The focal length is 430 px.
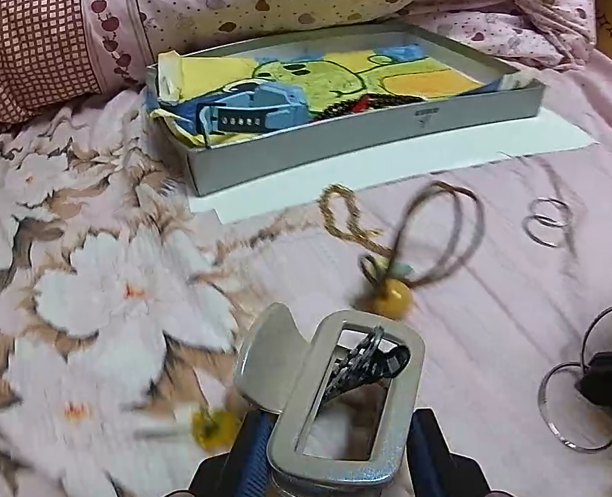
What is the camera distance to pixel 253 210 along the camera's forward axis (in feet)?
0.867

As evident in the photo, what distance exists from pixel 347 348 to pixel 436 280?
0.094m

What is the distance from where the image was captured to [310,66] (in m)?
0.472

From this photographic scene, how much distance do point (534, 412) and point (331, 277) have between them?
11.6 cm

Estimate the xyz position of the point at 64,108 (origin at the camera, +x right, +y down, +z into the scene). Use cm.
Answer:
(-29.3, -18.1, 44.0)

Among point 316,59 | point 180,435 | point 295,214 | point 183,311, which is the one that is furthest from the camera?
point 316,59

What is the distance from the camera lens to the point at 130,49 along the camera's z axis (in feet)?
1.343

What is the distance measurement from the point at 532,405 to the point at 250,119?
9.96 inches

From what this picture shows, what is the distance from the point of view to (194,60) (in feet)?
1.443

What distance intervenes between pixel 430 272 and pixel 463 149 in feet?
0.507

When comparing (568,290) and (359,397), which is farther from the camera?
(568,290)

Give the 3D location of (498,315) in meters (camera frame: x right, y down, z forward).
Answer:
(0.093, 0.031, 0.189)

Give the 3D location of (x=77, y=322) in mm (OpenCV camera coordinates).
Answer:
(-119, 34, 196)

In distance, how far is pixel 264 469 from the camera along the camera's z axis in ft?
0.334

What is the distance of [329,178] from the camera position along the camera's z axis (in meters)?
0.288

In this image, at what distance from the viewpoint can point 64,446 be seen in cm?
14.1

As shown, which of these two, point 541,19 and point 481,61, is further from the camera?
point 541,19

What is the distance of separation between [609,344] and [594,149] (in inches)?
9.83

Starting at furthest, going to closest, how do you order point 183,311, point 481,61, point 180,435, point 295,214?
point 481,61
point 295,214
point 183,311
point 180,435

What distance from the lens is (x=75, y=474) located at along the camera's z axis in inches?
5.20

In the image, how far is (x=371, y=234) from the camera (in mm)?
239

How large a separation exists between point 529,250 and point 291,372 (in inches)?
6.89

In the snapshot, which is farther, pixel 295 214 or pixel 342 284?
pixel 295 214
